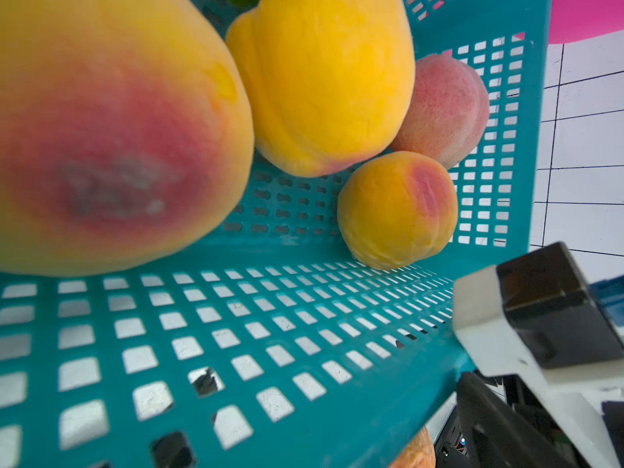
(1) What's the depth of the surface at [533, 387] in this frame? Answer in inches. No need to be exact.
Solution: approximately 4 in
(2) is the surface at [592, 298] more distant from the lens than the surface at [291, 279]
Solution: no
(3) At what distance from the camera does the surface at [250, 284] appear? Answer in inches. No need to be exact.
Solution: approximately 5 in
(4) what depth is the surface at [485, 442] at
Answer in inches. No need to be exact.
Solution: approximately 3 in
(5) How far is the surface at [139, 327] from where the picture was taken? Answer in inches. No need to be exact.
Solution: approximately 3 in
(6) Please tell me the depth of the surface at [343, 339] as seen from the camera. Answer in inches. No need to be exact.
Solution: approximately 4 in
